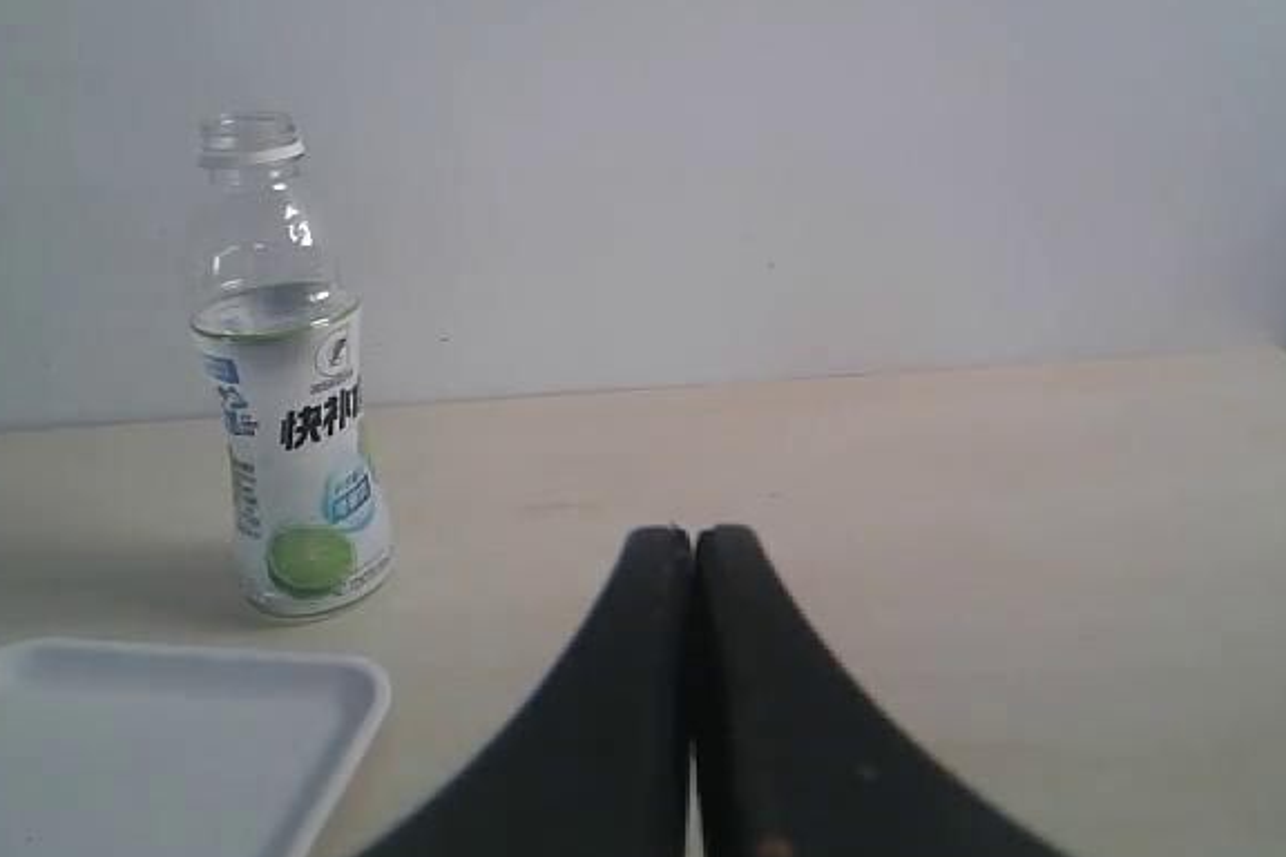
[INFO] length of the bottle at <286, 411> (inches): 9.0
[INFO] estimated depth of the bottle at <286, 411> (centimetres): 47.7
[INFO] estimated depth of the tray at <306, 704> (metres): 0.460
